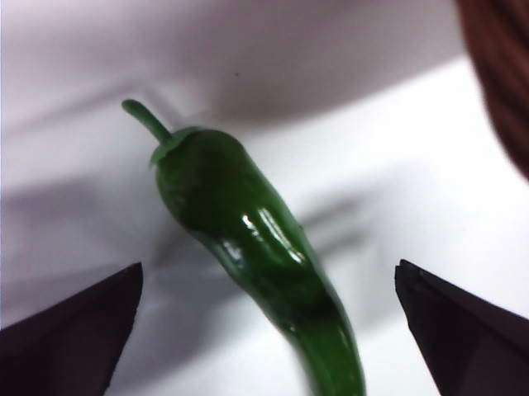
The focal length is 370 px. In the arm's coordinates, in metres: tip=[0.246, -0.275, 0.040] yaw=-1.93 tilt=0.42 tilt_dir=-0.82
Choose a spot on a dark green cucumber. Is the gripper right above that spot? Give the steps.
Dark green cucumber: pixel (247, 240)
Where the gripper would land: (270, 274)
Error right in the image ≈ -0.011 m
Error up in the image ≈ 0.014 m
Image right, in the arm's axes = (cos(yaw), sin(yaw)) = (cos(-1.93), sin(-1.93)) = (-0.352, -0.936)
Image up, in the arm's axes = (-sin(yaw), cos(yaw)) = (0.936, -0.352)
Move = error right × image right + error up × image up = -0.011 × (-0.352, -0.936) + 0.014 × (0.936, -0.352) = (0.017, 0.005) m
Goal = tip + move = (0.246, -0.275) + (0.017, 0.005) = (0.263, -0.270) m
Length of the move = √(0.017² + 0.005²) = 0.018 m
Lined up (within 0.02 m)? 0.018 < 0.02, so yes
